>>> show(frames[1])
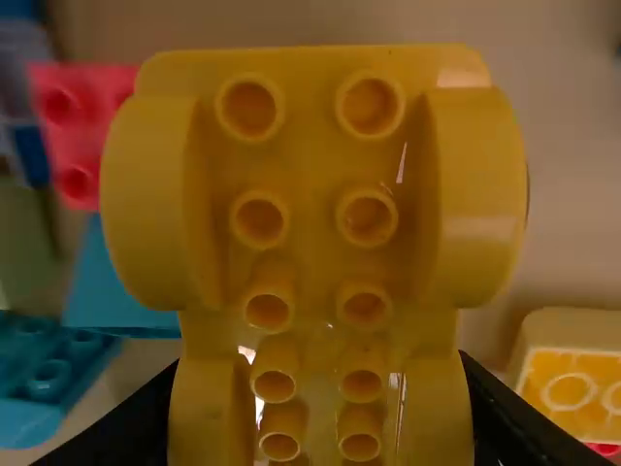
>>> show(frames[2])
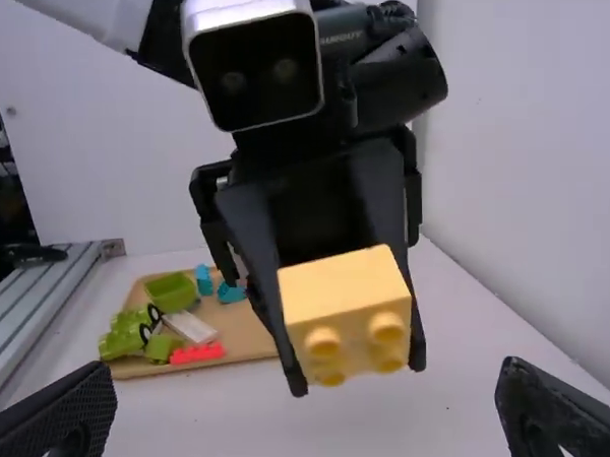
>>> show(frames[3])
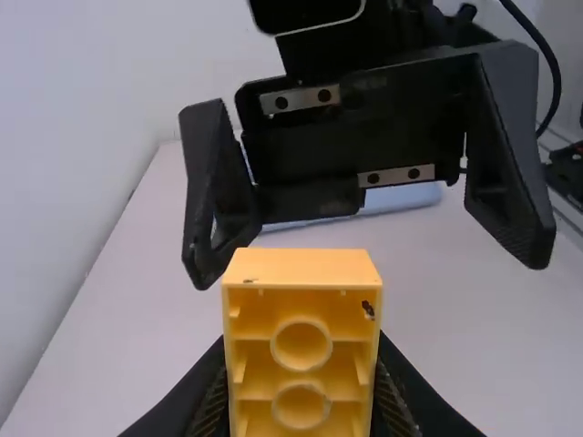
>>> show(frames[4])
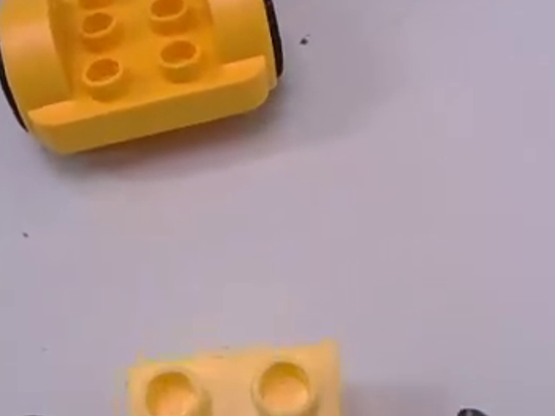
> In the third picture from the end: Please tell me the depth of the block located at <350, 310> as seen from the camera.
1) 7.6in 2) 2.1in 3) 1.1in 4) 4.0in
4) 4.0in
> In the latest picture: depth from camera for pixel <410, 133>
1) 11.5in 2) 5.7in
2) 5.7in
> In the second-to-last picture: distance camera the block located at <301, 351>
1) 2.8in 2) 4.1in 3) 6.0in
1) 2.8in
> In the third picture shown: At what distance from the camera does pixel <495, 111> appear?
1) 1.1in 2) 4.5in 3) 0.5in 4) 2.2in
2) 4.5in
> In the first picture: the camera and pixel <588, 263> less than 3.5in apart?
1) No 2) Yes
1) No
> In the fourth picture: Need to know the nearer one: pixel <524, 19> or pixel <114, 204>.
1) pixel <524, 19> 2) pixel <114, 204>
2) pixel <114, 204>
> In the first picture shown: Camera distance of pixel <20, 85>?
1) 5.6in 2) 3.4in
2) 3.4in
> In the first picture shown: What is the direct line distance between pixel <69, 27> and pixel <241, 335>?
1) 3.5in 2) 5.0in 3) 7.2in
1) 3.5in
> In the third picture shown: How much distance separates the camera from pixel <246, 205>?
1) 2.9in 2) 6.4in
2) 6.4in
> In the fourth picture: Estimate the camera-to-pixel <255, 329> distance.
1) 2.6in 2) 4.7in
2) 4.7in
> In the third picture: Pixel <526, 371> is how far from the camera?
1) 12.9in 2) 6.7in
1) 12.9in
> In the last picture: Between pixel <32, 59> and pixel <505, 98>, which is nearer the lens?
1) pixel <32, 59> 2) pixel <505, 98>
1) pixel <32, 59>
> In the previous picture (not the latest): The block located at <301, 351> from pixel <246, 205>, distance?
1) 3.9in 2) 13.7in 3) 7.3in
1) 3.9in
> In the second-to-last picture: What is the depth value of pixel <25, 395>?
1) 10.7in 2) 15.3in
2) 15.3in
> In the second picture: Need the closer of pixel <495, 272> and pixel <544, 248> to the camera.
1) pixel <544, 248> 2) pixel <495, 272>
1) pixel <544, 248>
